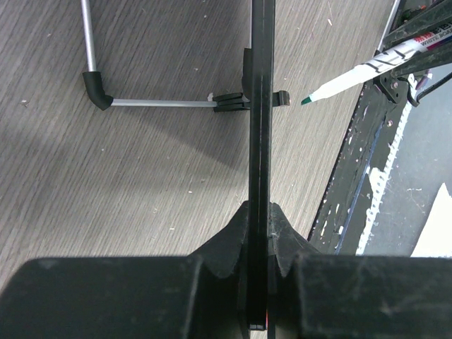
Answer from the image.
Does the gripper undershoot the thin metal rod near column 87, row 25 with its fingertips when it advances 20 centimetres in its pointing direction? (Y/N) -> N
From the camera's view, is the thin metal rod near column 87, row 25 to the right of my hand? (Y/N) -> N
